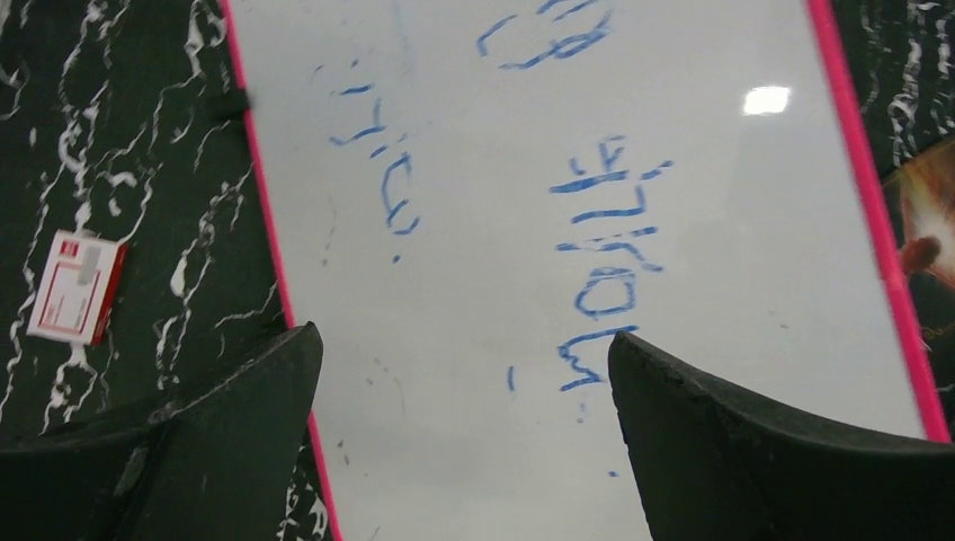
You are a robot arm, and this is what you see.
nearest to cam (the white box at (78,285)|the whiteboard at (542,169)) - the whiteboard
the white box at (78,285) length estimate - 72 millimeters
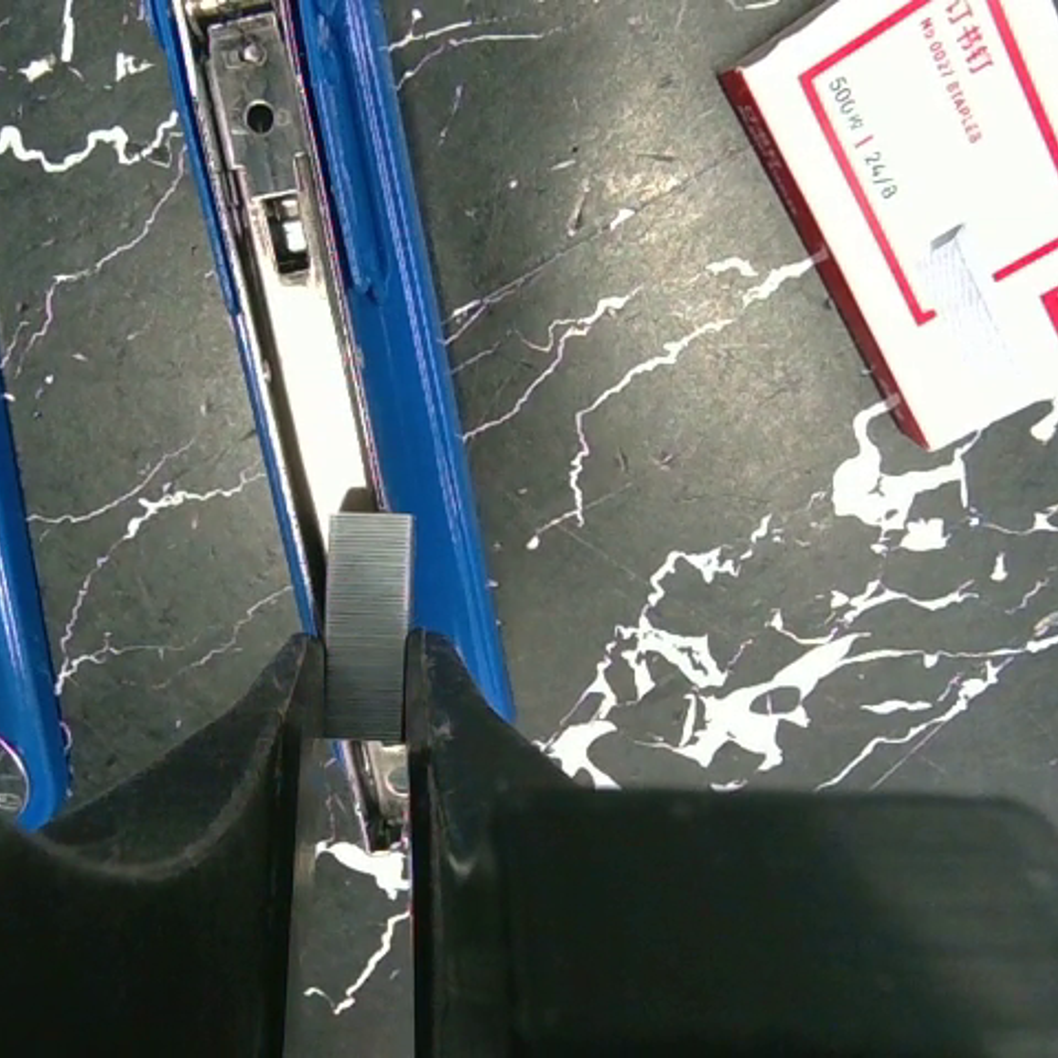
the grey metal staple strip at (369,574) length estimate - 34 millimeters
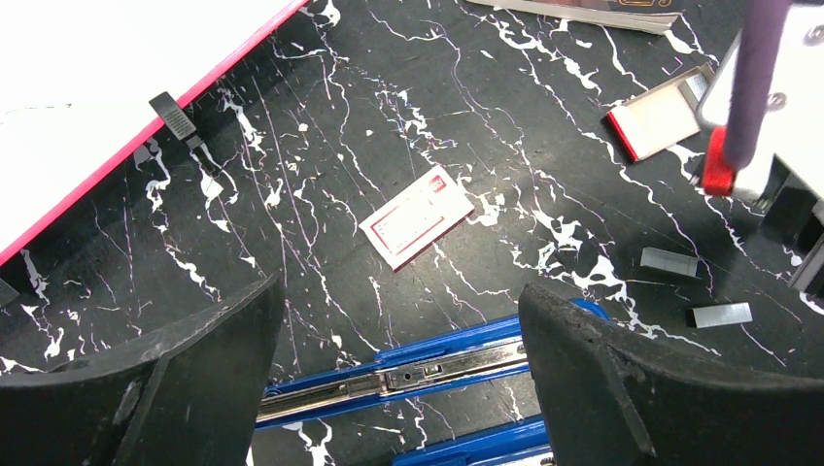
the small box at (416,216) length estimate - 68 millimeters
